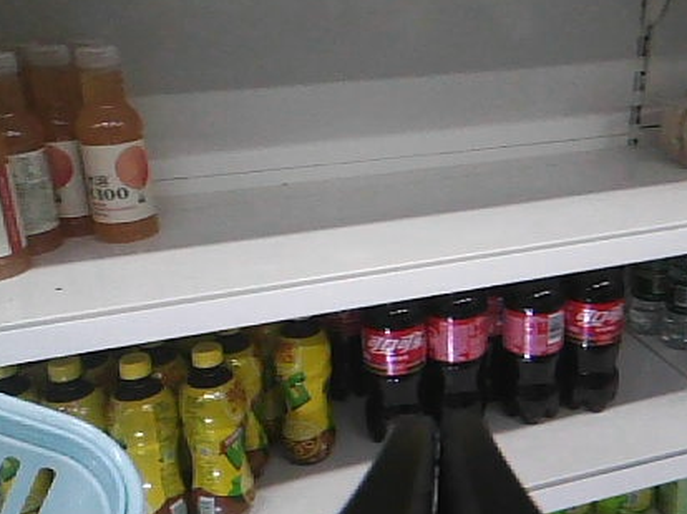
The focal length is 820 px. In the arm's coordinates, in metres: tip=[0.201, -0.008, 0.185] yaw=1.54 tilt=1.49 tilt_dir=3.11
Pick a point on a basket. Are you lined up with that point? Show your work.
Basket: at (25, 499)
Spot straight below the gripper: below the picture
Offset right in the picture: about -0.186 m
Offset up in the picture: about 0.208 m
Picture right, in the arm's axes = (cos(yaw), sin(yaw)) = (cos(1.54), sin(1.54)) = (0.031, 1.000)
Picture up, in the arm's axes = (-sin(yaw), cos(yaw)) = (-1.000, 0.031)
Move = offset right * picture right + offset up * picture up = -0.186 * (0.031, 1.000) + 0.208 * (-1.000, 0.031) = (-0.214, -0.180) m
Target = tip + move = (0.201, -0.008) + (-0.214, -0.180) = (-0.013, -0.188) m
Distance to move = sqrt((-0.214)^2 + (-0.180)^2) = 0.280 m
Lined up (within 0.02 m)? 0.280 >= 0.02, so no
